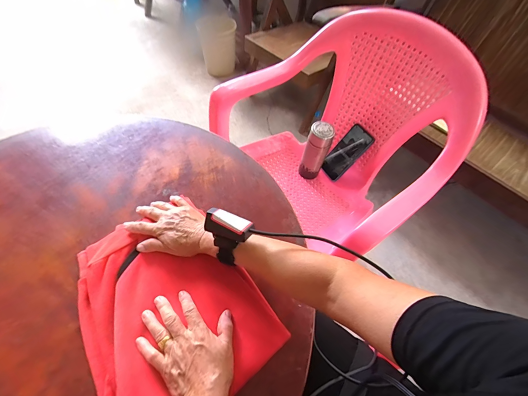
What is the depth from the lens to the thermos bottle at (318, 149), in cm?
75.6
